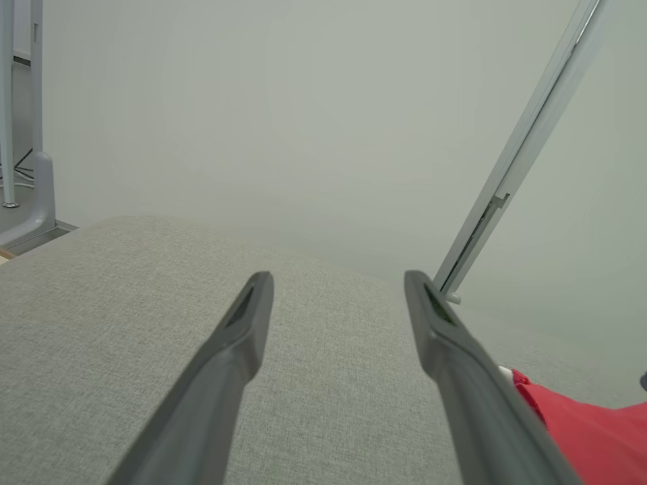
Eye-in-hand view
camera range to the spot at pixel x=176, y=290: 0.31 m
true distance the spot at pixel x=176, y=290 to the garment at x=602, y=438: 0.37 m
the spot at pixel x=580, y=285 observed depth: 0.73 m
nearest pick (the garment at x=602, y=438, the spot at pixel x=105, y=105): the garment at x=602, y=438
